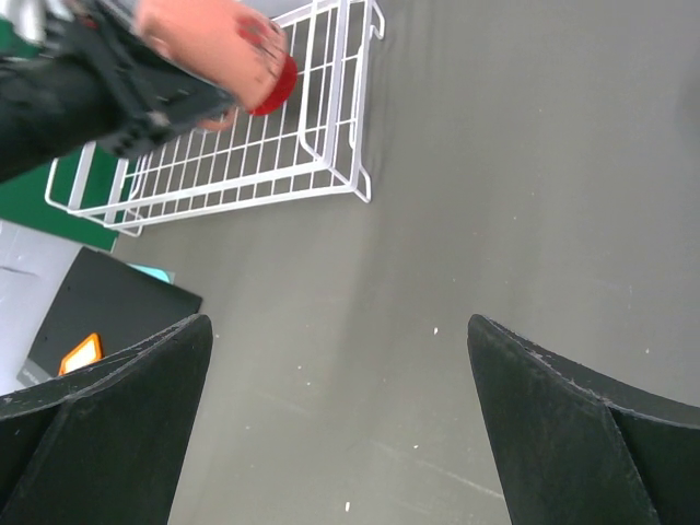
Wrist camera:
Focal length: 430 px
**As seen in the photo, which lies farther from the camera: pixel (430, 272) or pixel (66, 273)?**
Pixel (66, 273)

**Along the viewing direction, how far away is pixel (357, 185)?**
~45.9 cm

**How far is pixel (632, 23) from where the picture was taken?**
~39.5 cm

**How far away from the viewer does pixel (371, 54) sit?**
~53.3 cm

